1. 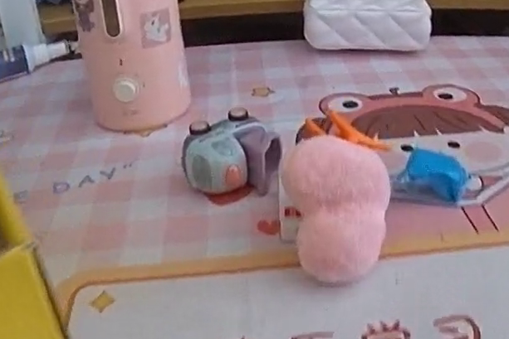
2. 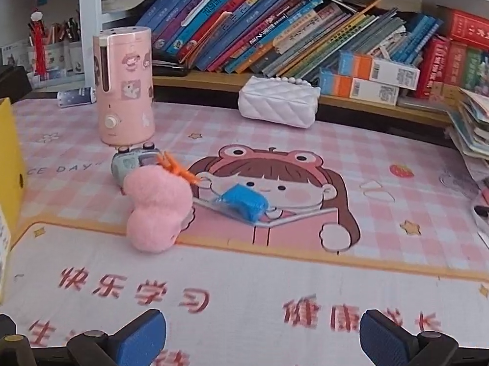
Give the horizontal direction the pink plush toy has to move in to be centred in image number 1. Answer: left
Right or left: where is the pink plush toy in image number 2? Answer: left
